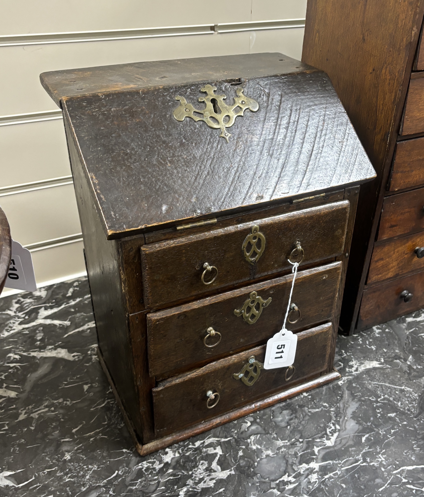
how big is the white string tie located at (295, 272) lengthwise
A. 0.14 m B. 0.08 m
Answer:
B
how big is the sloping desk lid located at (192, 150) lengthwise
A. 0.14 m B. 0.06 m C. 0.31 m
Answer:
C
how big is the white auction tag located at (21, 269) lengthwise
Roughly is fine.
Answer:
0.05 m
